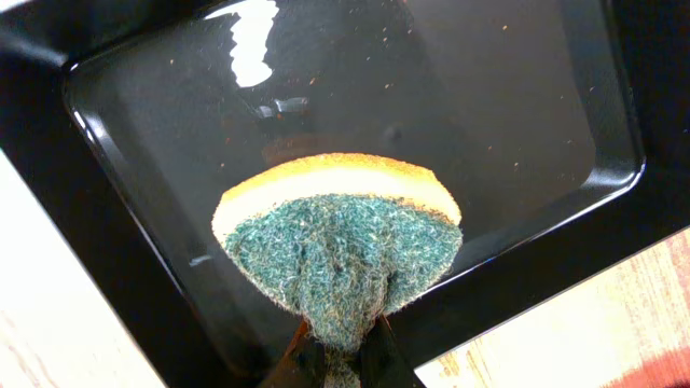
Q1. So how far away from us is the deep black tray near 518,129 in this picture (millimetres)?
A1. 186

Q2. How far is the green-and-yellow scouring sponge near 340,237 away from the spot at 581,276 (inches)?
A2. 5.8

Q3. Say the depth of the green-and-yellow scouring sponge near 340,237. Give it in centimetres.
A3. 7.5

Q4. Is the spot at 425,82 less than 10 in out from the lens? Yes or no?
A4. Yes

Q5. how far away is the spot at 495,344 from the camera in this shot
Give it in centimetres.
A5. 21.3

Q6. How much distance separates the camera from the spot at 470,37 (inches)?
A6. 6.8

